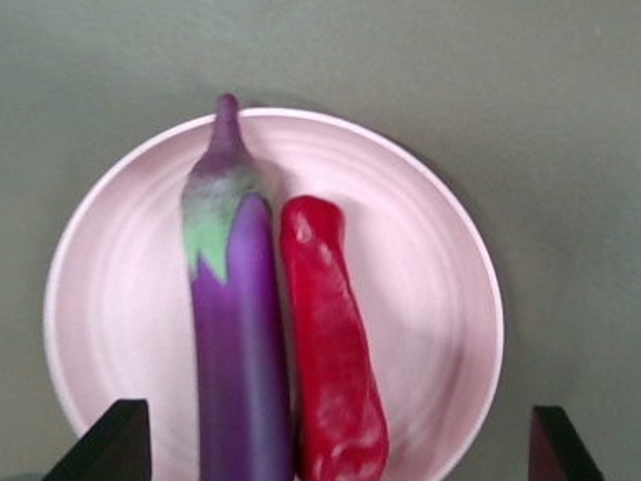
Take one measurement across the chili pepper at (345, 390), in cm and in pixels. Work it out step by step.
True size: about 3.3 cm
Edges: (298, 394), (377, 388)
Size in the image = sqrt((377 - 298)^2 + (394 - 388)^2) = 79 px
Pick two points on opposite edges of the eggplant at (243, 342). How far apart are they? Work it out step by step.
True size: about 3.5 cm
Edges: (195, 344), (283, 341)
Size in the image = sqrt((283 - 195)^2 + (344 - 341)^2) = 88 px
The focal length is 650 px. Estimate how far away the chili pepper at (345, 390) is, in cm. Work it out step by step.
Distance from the camera = focal length * true size / size in the image = 650 * 3.3 / 79 = 27.2 cm
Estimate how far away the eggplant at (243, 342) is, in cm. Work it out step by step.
Distance from the camera = focal length * true size / size in the image = 650 * 3.5 / 88 = 25.9 cm
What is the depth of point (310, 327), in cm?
25.6
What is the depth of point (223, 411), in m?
0.253
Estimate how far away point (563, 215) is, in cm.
29.8
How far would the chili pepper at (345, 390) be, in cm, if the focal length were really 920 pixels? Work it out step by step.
Distance from the camera = focal length * true size / size in the image = 920 * 3.3 / 79 = 38.4 cm
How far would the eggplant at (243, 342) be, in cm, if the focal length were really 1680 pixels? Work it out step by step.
Distance from the camera = focal length * true size / size in the image = 1680 * 3.5 / 88 = 66.8 cm
